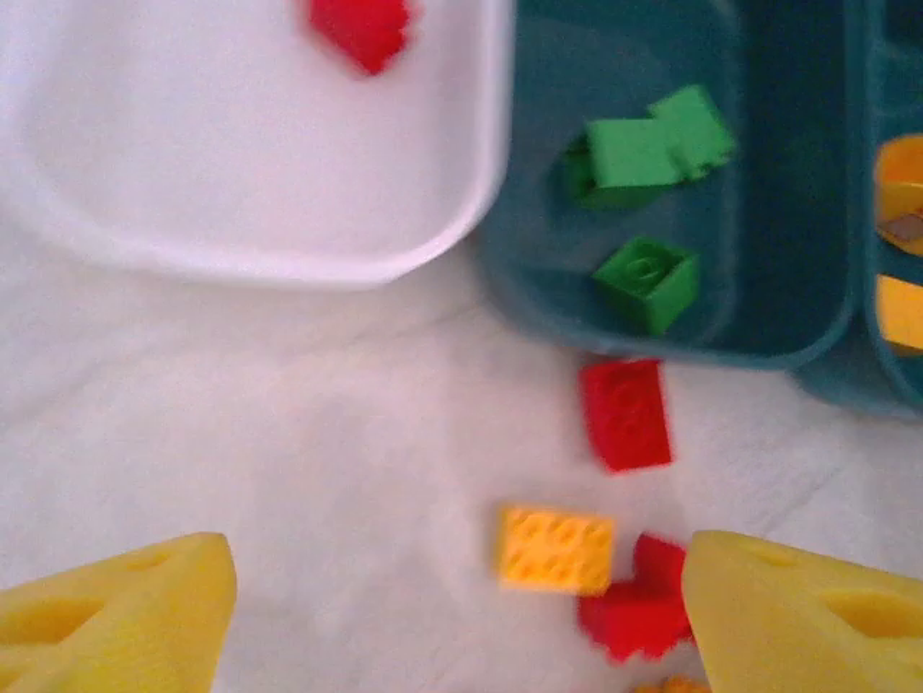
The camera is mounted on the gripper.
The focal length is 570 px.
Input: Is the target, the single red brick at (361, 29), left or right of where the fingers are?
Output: left
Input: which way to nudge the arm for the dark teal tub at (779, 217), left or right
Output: right
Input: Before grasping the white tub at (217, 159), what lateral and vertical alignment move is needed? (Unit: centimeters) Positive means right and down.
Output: (-10.4, -3.9)
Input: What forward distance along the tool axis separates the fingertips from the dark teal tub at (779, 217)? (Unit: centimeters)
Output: 20.5
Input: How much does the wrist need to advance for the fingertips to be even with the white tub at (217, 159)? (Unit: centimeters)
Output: 19.0
